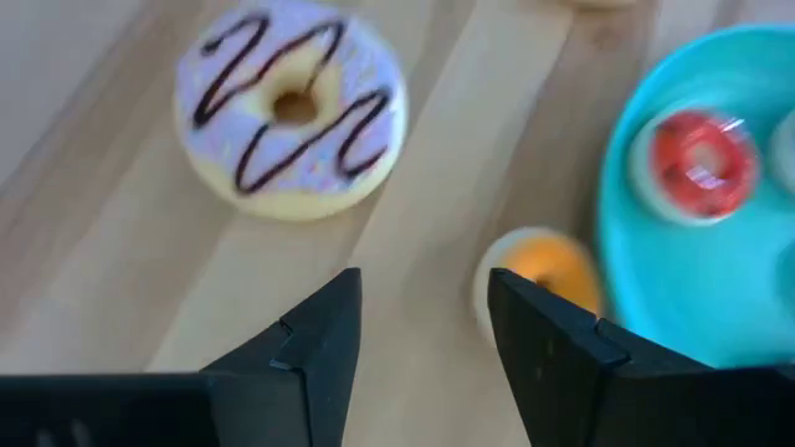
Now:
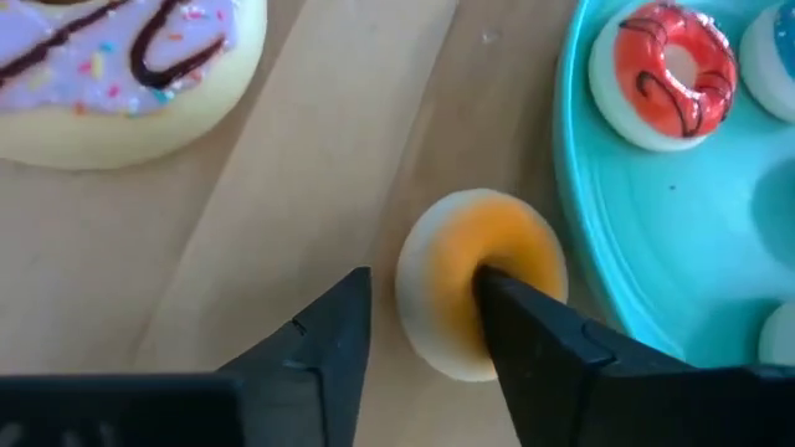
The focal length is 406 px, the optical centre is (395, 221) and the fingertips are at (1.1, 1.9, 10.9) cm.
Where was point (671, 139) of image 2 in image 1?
[694, 217]
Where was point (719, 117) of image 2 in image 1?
[736, 203]
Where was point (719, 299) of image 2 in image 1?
[733, 345]
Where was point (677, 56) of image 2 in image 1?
[702, 153]
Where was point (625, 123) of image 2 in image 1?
[656, 202]
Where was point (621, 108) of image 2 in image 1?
[653, 191]
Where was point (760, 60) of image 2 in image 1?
[783, 154]
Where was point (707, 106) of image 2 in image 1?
[723, 194]
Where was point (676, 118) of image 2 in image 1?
[697, 202]
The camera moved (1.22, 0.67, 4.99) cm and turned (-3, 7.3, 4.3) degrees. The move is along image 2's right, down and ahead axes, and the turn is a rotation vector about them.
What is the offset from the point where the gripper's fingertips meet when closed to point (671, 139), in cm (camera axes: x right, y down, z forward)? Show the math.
Same point in image 1: (694, 217)
Lens distortion: small
With the camera's turn undone = (694, 217) rotated by (3, -7.3, -4.3) degrees = (620, 178)
Shift in x = 620 − 671 = -51 px
Pixels from centre = 620 − 395 = 225 px
Depth = (focal length × move right − pixels from centre × move ahead) ÷ shift = (406 × 1.22 − 225 × 4.99) ÷ (-51) = (495.32 − 1122.75) ÷ (-51) = -627.43 ÷ (-51) = 12.3 cm
Right of the camera = (x − centre x) × depth ÷ focal length = (671 − 395) × 12.3 ÷ 406 = 8.4 cm
Down from the camera = (y − centre y) × depth ÷ focal length = (139 − 221) × 12.3 ÷ 406 = -2.5 cm
From the fingertips = (right, down, depth) − fingertips = (8.4, -2.5, 12.3) − (1.1, 1.9, 10.9) = (7.3, -4.4, 1.4) cm
Would closing now pinch that exact spot? no
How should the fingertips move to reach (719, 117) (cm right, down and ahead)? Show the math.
Same point in image 1: (736, 203)
Lens distortion: small
With the camera's turn undone = (736, 203) rotated by (3, -7.3, -4.3) degrees = (655, 163)
Shift in x = 655 − 719 = -64 px
Pixels from centre = 655 − 395 = 260 px
Depth = (focal length × move right − pixels from centre × move ahead) ÷ shift = (406 × 1.22 − 260 × 4.99) ÷ (-64) = (495.32 − 1297.4) ÷ (-64) = -802.08 ÷ (-64) = 12.5 cm
Right of the camera ≈ 10.1 cm
Down from the camera ≈ -3.3 cm
From the fingertips = (right, down, depth) − fingertips = (10.1, -3.3, 12.5) − (1.1, 1.9, 10.9) = (9.0, -5.2, 1.6) cm
Would closing now pinch that exact spot? no
